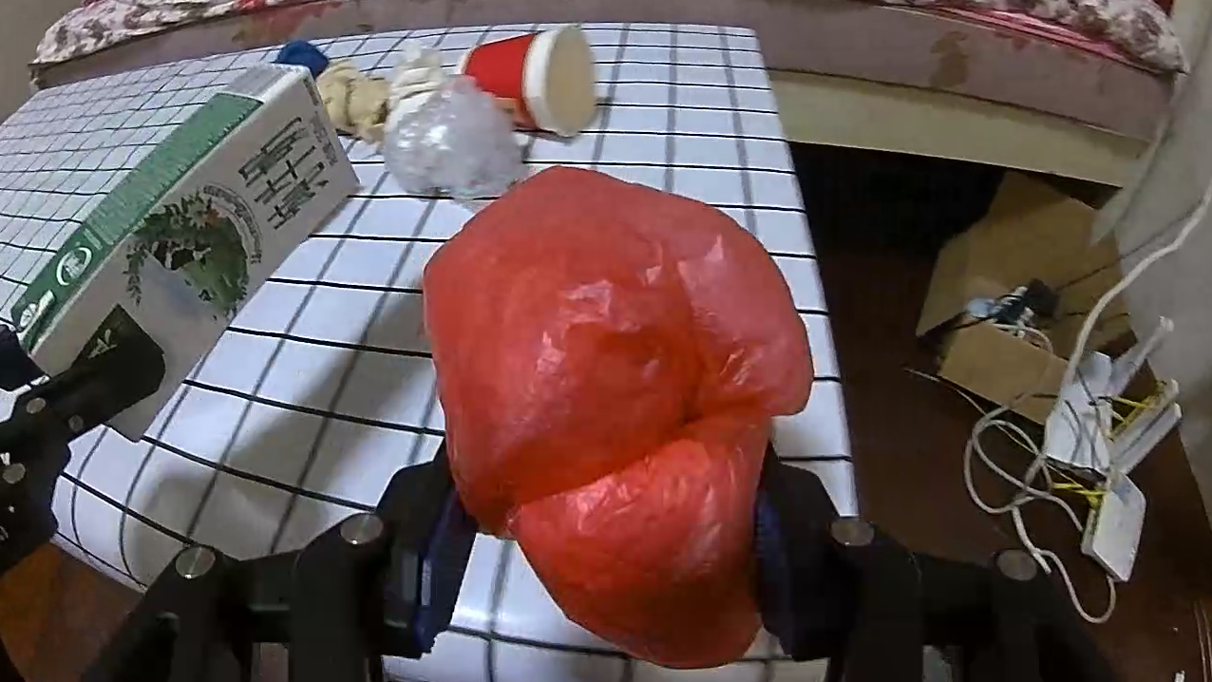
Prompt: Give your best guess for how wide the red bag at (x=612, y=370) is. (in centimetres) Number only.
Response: 5.8

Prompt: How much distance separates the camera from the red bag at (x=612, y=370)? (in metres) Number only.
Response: 0.087

